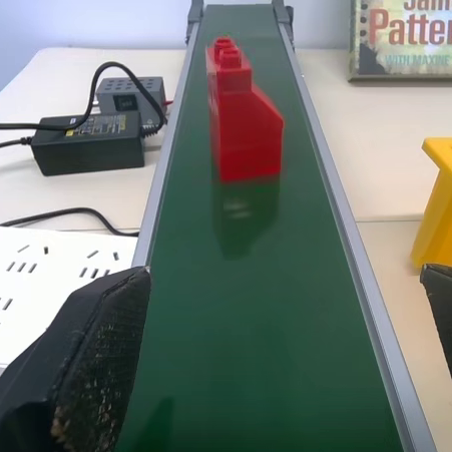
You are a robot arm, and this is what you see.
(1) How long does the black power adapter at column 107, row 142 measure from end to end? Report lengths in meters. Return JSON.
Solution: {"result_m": 0.091}
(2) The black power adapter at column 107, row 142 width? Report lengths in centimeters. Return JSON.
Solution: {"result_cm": 4.3}
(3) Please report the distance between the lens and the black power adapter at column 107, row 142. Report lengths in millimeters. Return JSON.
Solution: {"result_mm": 339}
